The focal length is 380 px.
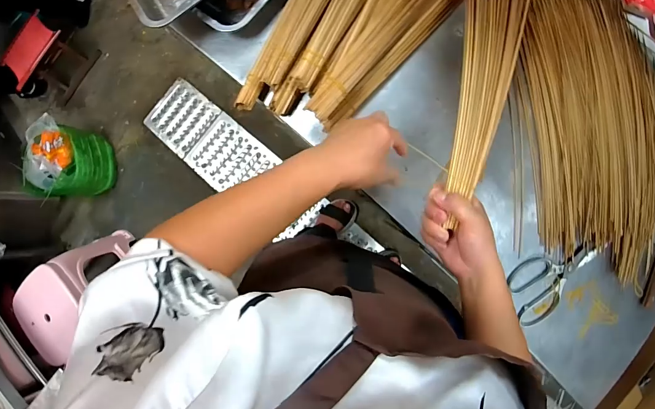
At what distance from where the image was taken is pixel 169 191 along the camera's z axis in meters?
1.44

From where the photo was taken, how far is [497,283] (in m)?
0.41

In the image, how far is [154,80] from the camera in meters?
1.40

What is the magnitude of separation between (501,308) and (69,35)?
6.287ft

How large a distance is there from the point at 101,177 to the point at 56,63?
0.72 metres

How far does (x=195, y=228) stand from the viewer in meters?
0.34

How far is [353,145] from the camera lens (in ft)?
1.27

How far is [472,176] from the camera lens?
0.42m

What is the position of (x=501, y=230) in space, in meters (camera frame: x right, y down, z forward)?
(0.281, 0.048, 0.566)

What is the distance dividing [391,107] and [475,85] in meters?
0.16

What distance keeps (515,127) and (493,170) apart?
0.269 feet

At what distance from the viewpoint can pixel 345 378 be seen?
21.8cm

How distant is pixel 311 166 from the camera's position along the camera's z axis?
1.220 feet

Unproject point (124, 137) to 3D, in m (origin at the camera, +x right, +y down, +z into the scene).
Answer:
(-0.830, -0.265, 1.381)

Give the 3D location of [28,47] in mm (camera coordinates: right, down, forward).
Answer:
(-1192, -622, 1085)

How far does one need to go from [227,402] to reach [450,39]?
24.82 inches

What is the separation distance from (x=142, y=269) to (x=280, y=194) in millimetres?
149

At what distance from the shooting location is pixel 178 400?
6.29 inches
